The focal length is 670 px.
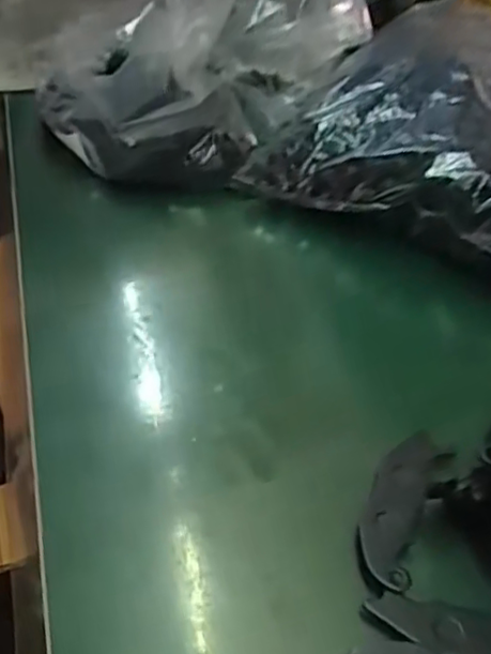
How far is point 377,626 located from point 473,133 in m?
0.343

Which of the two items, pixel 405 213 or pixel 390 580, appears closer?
pixel 390 580

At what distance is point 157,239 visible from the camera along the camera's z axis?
21.56 inches

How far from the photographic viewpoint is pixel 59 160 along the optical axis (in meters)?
0.568

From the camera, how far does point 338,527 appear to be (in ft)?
1.121

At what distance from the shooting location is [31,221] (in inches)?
22.96

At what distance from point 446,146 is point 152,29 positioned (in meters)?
0.220

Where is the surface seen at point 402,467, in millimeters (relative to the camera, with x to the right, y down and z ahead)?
(84, 77, 366)

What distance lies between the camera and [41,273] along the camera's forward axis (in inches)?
22.27

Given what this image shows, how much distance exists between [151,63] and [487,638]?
437 mm

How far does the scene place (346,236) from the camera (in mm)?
519

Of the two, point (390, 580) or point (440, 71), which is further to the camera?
point (440, 71)

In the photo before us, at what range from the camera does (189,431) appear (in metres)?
0.379

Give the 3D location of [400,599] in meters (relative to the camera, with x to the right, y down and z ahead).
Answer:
(0.074, 0.130, 0.312)

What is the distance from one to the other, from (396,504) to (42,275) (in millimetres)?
356

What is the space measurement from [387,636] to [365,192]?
0.305m

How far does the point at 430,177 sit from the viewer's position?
0.478 m

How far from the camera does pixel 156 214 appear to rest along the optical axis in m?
0.544

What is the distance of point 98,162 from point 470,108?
0.266 meters

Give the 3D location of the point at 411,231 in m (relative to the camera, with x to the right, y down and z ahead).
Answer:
(0.113, -0.062, 0.500)
